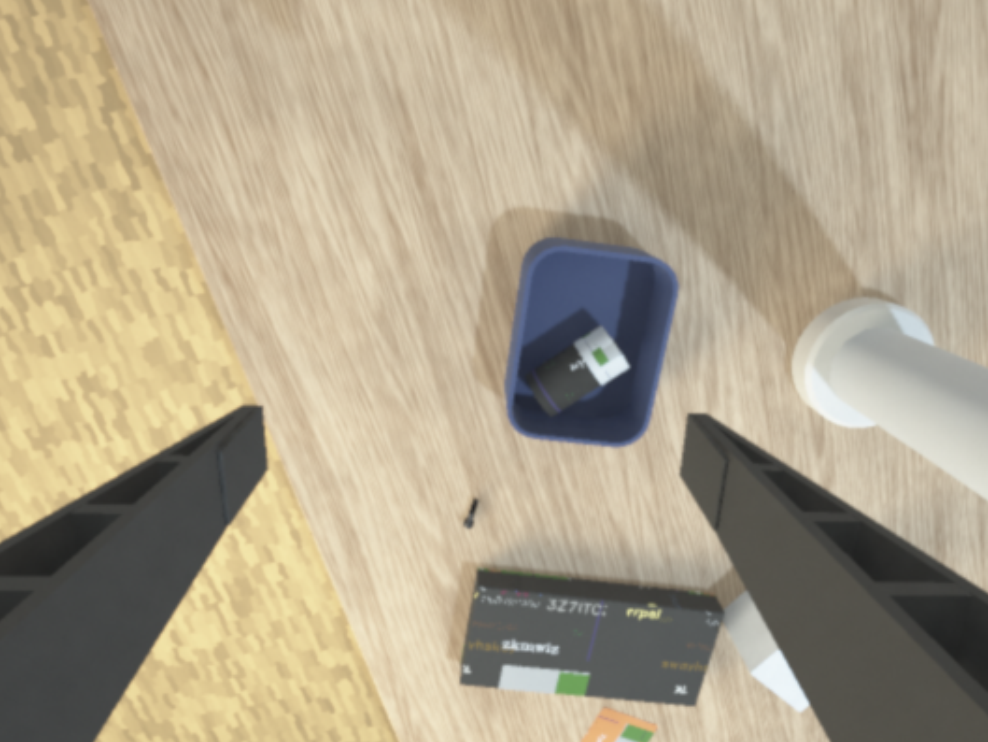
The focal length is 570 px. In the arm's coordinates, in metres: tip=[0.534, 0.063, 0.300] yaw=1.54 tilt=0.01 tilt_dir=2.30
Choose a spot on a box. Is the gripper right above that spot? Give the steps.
Box: at (589, 638)
Spot straight below the gripper: (477, 259)
Offset right in the picture ≈ 0.092 m
Offset up in the picture ≈ -0.284 m
Picture right, in the arm's axes = (cos(yaw), sin(yaw)) = (cos(1.54), sin(1.54)) = (0.031, 1.000)
Picture up, in the arm's axes = (-sin(yaw), cos(yaw)) = (-1.000, 0.031)
Move = offset right × picture right + offset up × picture up = 0.092 × (0.031, 1.000) + (-0.284) × (-1.000, 0.031) = (0.287, 0.083) m
Goal = tip + move = (0.534, 0.063) + (0.287, 0.083) = (0.821, 0.146) m
Distance to move = √(0.287² + 0.083²) = 0.299 m
Lined up (within 0.02 m)? 0.299 ≥ 0.02, so no
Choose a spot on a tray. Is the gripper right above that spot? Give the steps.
Tray: at (576, 313)
Spot straight below the gripper: (477, 259)
Offset right in the picture ≈ 0.067 m
Offset up in the picture ≈ -0.034 m
Picture right, in the arm's axes = (cos(yaw), sin(yaw)) = (cos(1.54), sin(1.54)) = (0.031, 1.000)
Picture up, in the arm's axes = (-sin(yaw), cos(yaw)) = (-1.000, 0.031)
Move = offset right × picture right + offset up × picture up = 0.067 × (0.031, 1.000) + (-0.034) × (-1.000, 0.031) = (0.036, 0.066) m
Goal = tip + move = (0.534, 0.063) + (0.036, 0.066) = (0.570, 0.129) m
Distance to move = √(0.036² + 0.066²) = 0.075 m
Lined up (within 0.02 m)? 0.075 ≥ 0.02, so no
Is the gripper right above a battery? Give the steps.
Battery: at (576, 371)
Spot straight below the gripper: (477, 259)
Offset right in the picture ≈ 0.064 m
Offset up in the picture ≈ -0.064 m
Picture right, in the arm's axes = (cos(yaw), sin(yaw)) = (cos(1.54), sin(1.54)) = (0.031, 1.000)
Picture up, in the arm's axes = (-sin(yaw), cos(yaw)) = (-1.000, 0.031)
Move = offset right × picture right + offset up × picture up = 0.064 × (0.031, 1.000) + (-0.064) × (-1.000, 0.031) = (0.066, 0.062) m
Goal = tip + move = (0.534, 0.063) + (0.066, 0.062) = (0.600, 0.125) m
Distance to move = √(0.066² + 0.062²) = 0.091 m
Lined up (within 0.02 m)? 0.091 ≥ 0.02, so no
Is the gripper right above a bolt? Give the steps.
Bolt: at (471, 514)
Spot straight below the gripper: (477, 259)
Offset right in the picture ≈ 0.000 m
Offset up in the picture ≈ -0.188 m
Picture right, in the arm's axes = (cos(yaw), sin(yaw)) = (cos(1.54), sin(1.54)) = (0.031, 1.000)
Picture up, in the arm's axes = (-sin(yaw), cos(yaw)) = (-1.000, 0.031)
Move = offset right × picture right + offset up × picture up = 0.000 × (0.031, 1.000) + (-0.188) × (-1.000, 0.031) = (0.188, -0.006) m
Goal = tip + move = (0.534, 0.063) + (0.188, -0.006) = (0.722, 0.057) m
Distance to move = √(0.188² + (-0.006)²) = 0.188 m
Lined up (within 0.02 m)? 0.188 ≥ 0.02, so no
